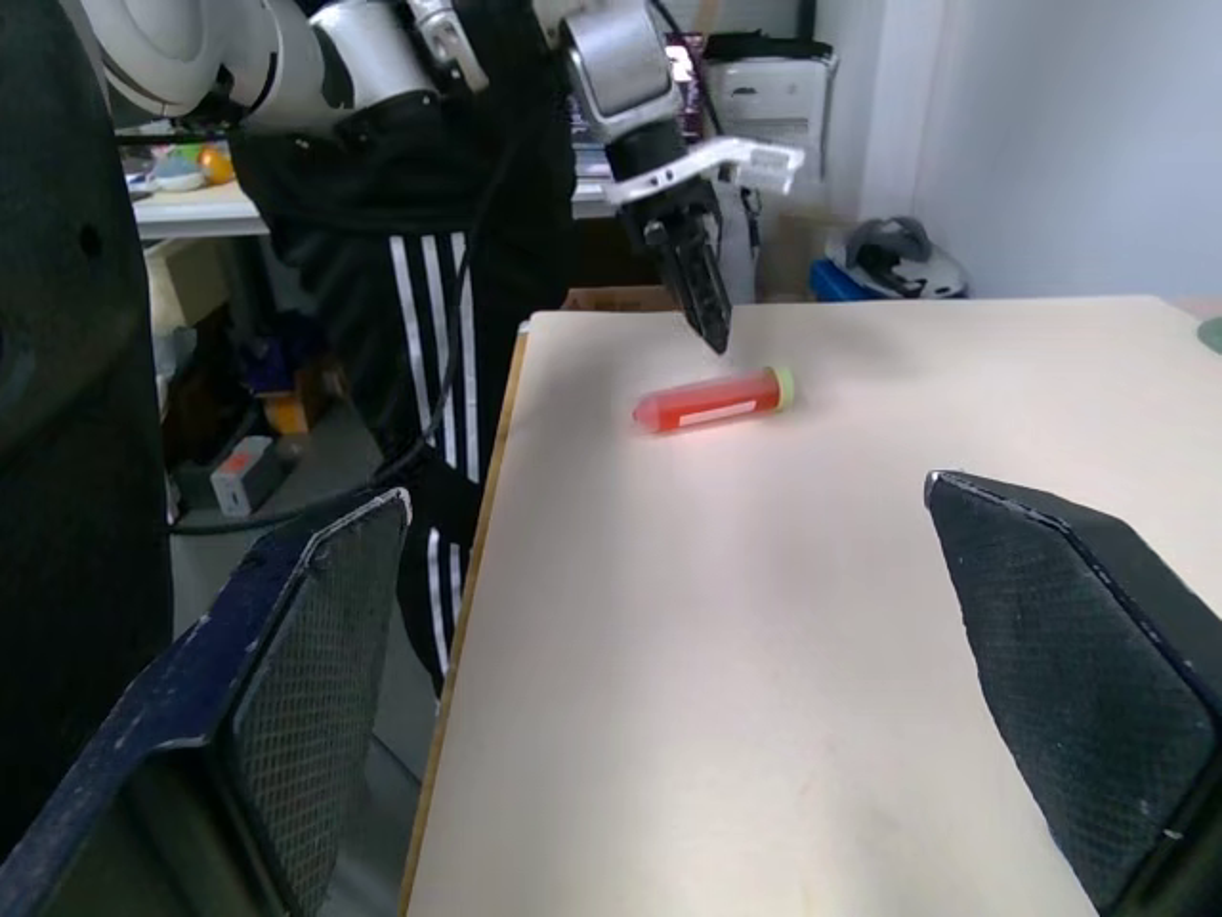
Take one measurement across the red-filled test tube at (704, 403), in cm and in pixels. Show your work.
True size ≈ 11.3 cm
Edges: (634, 418), (793, 385)
Apparent size = √((793 − 634)² + (418 − 385)²) = 162 px
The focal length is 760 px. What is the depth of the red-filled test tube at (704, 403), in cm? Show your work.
Distance from the camera = focal length × true size / apparent size = 760 × 11.3 / 162 = 53.0 cm
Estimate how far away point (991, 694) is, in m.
0.089
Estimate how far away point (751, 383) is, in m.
0.520
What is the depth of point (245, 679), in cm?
6.0
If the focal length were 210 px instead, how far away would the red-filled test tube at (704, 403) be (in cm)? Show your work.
Distance from the camera = focal length × true size / apparent size = 210 × 11.3 / 162 = 14.6 cm
